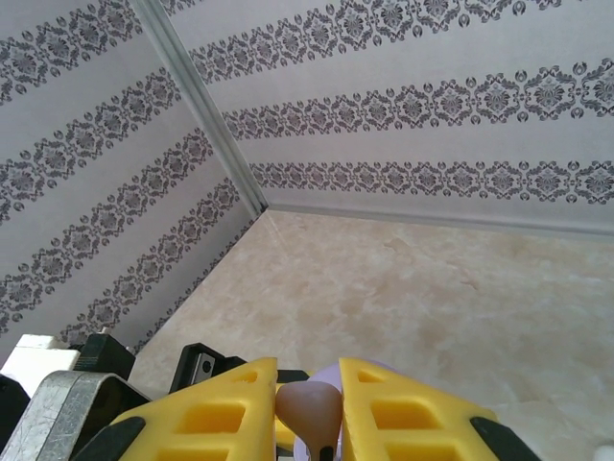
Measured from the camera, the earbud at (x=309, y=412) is 8.4 centimeters away.
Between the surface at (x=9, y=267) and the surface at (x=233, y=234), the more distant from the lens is the surface at (x=233, y=234).
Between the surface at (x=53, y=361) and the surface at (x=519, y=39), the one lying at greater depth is the surface at (x=519, y=39).
